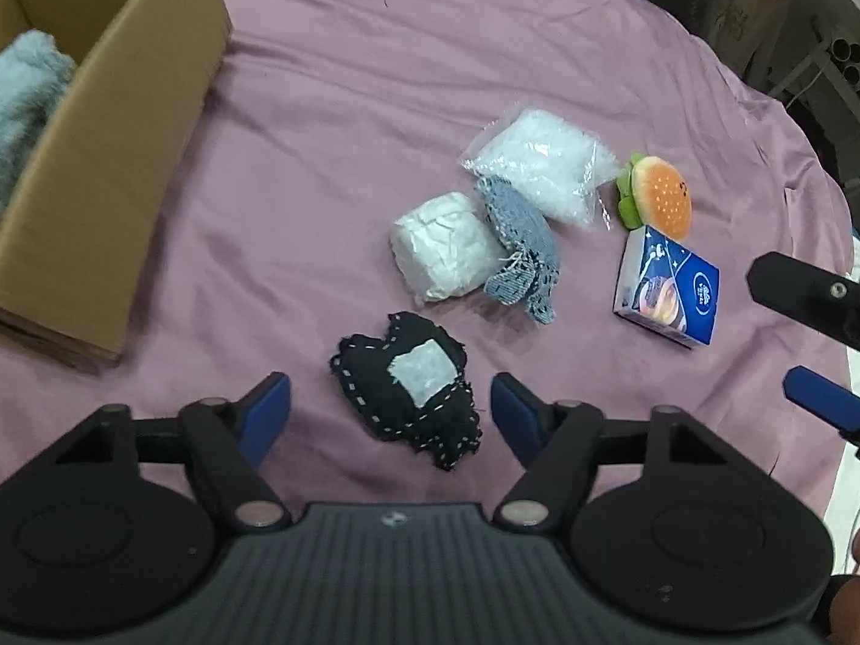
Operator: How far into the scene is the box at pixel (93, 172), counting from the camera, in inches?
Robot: 5.2 in
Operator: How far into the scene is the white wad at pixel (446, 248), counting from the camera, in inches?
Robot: 7.3 in
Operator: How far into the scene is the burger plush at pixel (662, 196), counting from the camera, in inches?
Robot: 8.9 in
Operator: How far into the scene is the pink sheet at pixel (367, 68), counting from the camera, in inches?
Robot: 10.0 in
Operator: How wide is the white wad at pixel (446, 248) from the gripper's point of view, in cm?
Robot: 4.4 cm
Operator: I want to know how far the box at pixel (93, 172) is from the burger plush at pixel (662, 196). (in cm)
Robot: 27.9 cm
